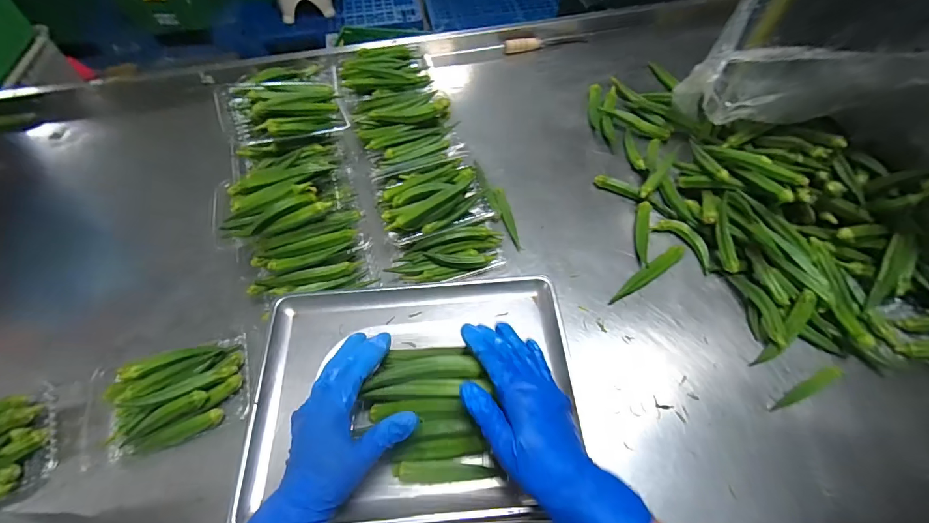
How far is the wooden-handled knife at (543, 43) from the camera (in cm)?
92.2
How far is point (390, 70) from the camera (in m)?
0.777
